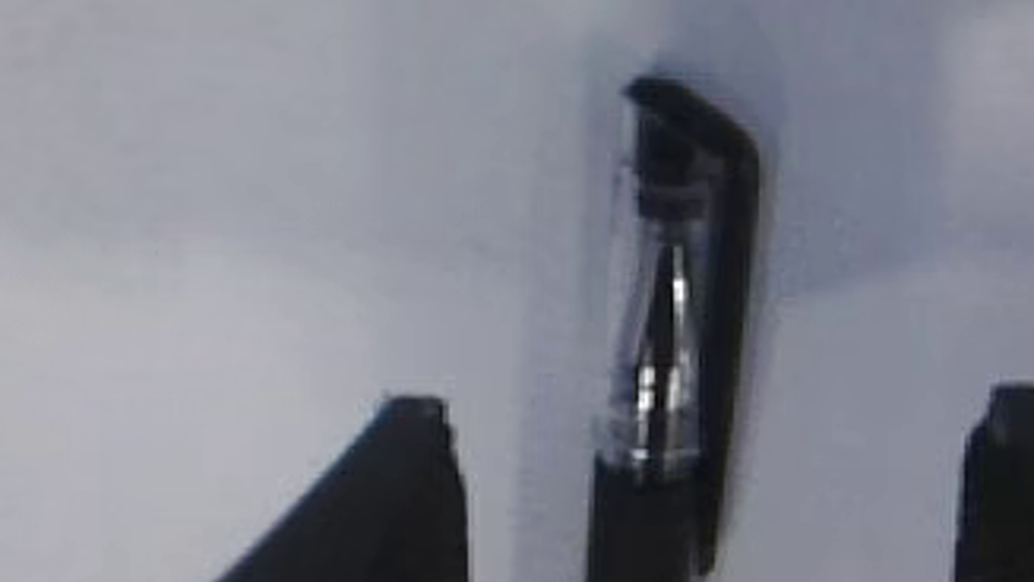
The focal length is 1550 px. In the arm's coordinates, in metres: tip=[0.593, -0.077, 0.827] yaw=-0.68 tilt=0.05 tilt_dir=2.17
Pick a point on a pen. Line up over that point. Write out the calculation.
Pen: at (690, 169)
Where the gripper would land: (706, 297)
Error right in the picture: about -0.001 m
Error up in the picture: about 0.012 m
Picture right, in the arm's axes = (cos(yaw), sin(yaw)) = (cos(-0.68), sin(-0.68)) = (0.778, -0.629)
Picture up, in the arm's axes = (-sin(yaw), cos(yaw)) = (0.629, 0.778)
Move = error right * picture right + error up * picture up = -0.001 * (0.778, -0.629) + 0.012 * (0.629, 0.778) = (0.007, 0.010) m
Goal = tip + move = (0.593, -0.077) + (0.007, 0.010) = (0.600, -0.067) m
Length of the move = sqrt(0.007^2 + 0.010^2) = 0.012 m
Lined up before the move (within 0.02 m)? 0.012 < 0.02, so yes
